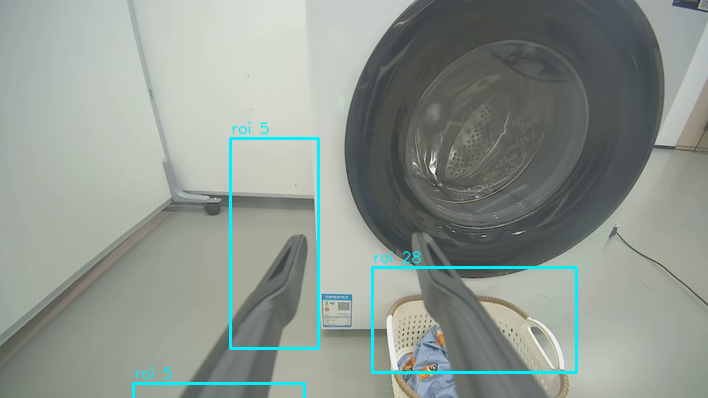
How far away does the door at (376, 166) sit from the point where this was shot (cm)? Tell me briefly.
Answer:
Around 43.6 centimeters.
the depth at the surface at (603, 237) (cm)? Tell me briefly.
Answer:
53.3 centimeters from the camera.
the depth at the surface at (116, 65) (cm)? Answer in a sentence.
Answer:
The surface at (116, 65) sits about 80.2 centimeters away.
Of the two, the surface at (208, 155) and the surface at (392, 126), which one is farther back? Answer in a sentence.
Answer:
The surface at (208, 155) is the farther one.
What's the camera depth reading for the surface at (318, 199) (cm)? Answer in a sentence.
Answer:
It's roughly 48.3 centimeters from the lens.
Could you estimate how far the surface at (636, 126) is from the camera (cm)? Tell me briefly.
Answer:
About 39.1 centimeters.
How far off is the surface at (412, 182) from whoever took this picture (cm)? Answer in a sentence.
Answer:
I'd estimate 48.6 centimeters.
